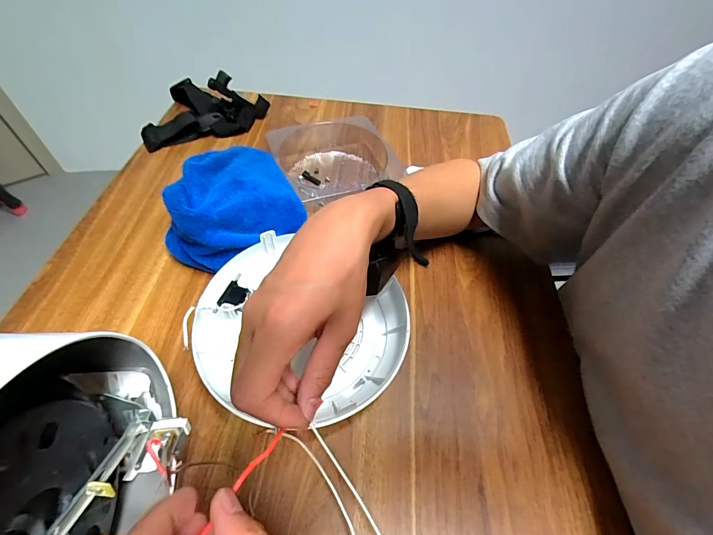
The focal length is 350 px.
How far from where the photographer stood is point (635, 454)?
25.9 centimetres

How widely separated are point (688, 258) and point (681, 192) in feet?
0.138

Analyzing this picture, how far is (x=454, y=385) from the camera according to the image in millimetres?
340

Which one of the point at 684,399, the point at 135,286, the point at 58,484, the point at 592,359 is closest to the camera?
the point at 58,484

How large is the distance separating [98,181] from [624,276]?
7.554 feet

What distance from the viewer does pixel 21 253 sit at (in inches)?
66.58

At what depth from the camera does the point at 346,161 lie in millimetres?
548

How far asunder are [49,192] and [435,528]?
2265 millimetres

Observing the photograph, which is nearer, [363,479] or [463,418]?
[363,479]

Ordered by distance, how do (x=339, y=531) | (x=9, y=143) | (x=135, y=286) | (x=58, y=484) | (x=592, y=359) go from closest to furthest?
(x=58, y=484)
(x=339, y=531)
(x=592, y=359)
(x=135, y=286)
(x=9, y=143)

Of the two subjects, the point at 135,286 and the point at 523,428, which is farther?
the point at 135,286

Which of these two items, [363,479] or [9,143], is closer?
[363,479]

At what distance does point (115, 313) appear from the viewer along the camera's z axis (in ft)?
1.215

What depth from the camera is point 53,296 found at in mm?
381

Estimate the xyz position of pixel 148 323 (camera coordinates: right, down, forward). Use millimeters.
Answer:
(-219, 59, 365)

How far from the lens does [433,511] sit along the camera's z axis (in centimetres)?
27.8

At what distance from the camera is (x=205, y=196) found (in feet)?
1.151

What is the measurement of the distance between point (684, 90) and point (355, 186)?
368mm

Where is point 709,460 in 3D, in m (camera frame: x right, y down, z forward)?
(0.208, 0.114, 0.203)

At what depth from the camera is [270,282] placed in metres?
0.218

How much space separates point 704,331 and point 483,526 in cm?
21.0

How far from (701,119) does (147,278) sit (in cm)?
49.5

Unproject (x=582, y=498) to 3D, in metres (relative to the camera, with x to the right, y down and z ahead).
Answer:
(0.189, 0.193, 0.290)
